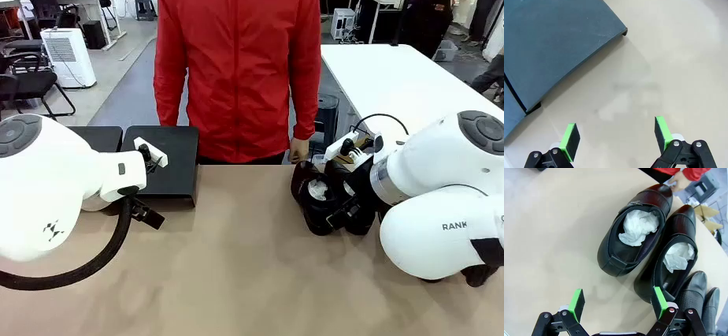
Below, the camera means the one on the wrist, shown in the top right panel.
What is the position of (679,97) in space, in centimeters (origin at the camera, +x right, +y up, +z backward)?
(11.3, -2.4, -23.0)

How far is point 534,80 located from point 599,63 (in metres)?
0.12

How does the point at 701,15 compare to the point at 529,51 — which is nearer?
the point at 529,51

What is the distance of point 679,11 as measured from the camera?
0.798 ft

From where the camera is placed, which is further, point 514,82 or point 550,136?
point 550,136

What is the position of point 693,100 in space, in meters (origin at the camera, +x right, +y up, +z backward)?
(0.140, -0.029, -0.225)

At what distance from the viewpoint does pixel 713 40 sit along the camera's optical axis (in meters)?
0.23

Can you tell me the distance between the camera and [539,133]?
10.38 inches

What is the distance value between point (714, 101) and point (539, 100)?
311mm

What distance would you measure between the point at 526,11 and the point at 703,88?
349 mm

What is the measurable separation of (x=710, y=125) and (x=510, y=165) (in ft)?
1.68

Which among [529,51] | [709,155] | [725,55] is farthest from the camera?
[725,55]

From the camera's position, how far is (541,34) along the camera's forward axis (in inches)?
7.67

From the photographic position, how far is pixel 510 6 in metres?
0.18

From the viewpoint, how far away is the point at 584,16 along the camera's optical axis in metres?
0.19

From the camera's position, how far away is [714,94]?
0.22 metres

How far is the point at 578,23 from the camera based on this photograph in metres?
0.19

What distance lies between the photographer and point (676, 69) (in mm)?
235

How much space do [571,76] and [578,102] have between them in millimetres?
51

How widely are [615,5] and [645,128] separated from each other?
0.826 feet

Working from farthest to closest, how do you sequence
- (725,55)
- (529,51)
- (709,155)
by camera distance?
(725,55), (529,51), (709,155)

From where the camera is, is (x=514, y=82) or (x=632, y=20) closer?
(x=514, y=82)

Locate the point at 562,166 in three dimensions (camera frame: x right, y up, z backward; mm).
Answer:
(-35, -55, -77)
